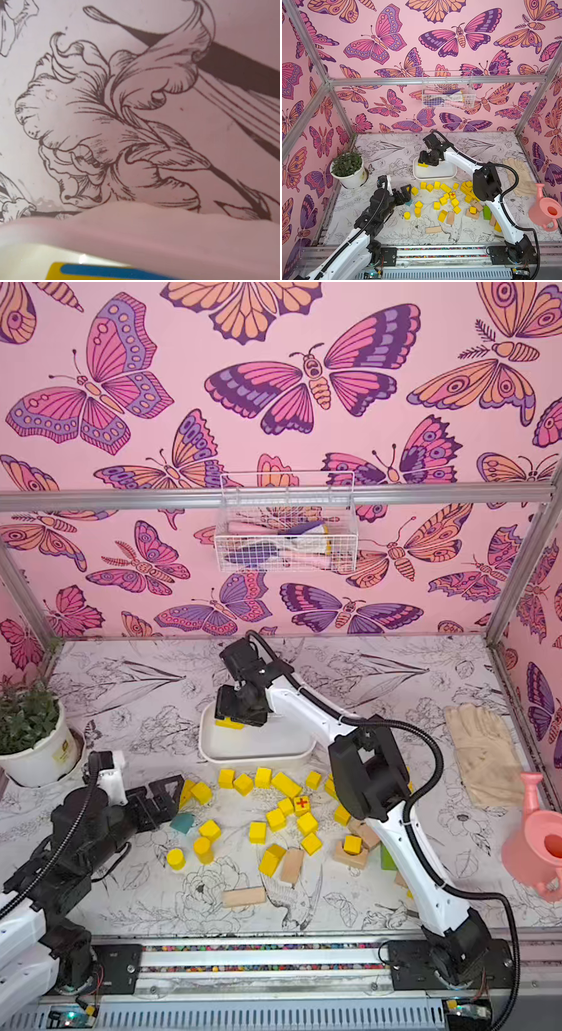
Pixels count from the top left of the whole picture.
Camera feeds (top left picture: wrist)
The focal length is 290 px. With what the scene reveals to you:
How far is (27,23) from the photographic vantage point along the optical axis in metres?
0.153

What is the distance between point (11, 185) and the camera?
0.167m

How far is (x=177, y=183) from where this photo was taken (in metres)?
0.128

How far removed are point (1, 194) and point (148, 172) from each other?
0.097 metres

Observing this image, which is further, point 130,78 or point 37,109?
point 37,109

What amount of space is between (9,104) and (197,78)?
0.346 feet

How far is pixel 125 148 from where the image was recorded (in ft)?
0.447

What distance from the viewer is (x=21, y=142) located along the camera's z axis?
0.161 m

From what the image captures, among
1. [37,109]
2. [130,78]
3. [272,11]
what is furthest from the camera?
[37,109]

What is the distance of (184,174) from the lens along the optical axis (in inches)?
4.97

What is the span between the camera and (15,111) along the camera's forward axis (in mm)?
161

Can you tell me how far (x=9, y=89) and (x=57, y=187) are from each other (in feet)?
0.191

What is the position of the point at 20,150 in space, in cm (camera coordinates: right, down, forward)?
(-6.8, 0.6, 16.2)

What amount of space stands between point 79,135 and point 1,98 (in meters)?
0.056

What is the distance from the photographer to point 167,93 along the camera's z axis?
0.127 meters

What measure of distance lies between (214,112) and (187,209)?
0.040 meters

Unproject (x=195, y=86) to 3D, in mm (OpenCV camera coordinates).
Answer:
(22, -20, 122)

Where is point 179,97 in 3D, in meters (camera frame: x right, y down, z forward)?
(0.016, -0.016, 0.125)

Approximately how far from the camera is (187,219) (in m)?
0.122

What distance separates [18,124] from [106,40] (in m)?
0.068

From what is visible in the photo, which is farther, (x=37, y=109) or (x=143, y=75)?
(x=37, y=109)

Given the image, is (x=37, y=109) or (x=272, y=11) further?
(x=37, y=109)

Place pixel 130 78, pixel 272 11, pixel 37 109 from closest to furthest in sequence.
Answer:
pixel 272 11, pixel 130 78, pixel 37 109
